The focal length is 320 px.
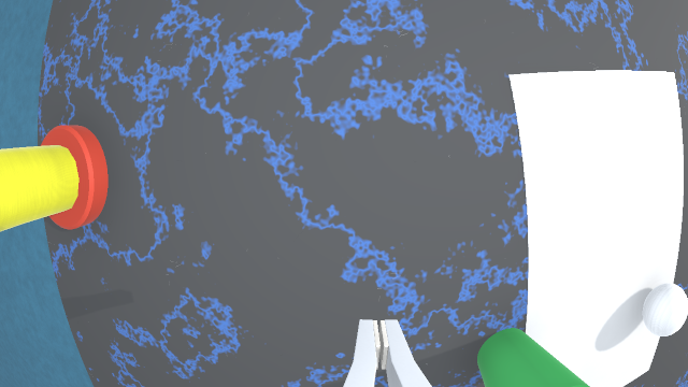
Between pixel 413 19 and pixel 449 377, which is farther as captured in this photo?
pixel 449 377

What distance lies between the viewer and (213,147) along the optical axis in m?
0.206

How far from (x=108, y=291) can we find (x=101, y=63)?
0.204 m

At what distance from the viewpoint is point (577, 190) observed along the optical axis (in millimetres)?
204

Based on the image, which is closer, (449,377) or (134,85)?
(134,85)

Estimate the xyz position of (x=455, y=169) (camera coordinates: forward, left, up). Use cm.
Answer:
(20.5, -7.5, 1.6)

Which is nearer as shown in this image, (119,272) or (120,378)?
(119,272)

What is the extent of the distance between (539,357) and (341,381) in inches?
6.19

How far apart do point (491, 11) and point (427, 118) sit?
0.324ft

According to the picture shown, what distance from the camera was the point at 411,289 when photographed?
0.718ft

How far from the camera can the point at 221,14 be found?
7.53 inches

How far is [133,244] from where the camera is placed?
0.220m

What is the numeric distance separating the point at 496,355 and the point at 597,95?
22.2 centimetres

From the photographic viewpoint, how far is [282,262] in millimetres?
218

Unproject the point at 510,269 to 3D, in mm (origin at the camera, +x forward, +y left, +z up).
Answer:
(215, -127, -58)

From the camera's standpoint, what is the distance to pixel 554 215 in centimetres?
20.7

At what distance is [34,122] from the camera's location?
3.154 ft

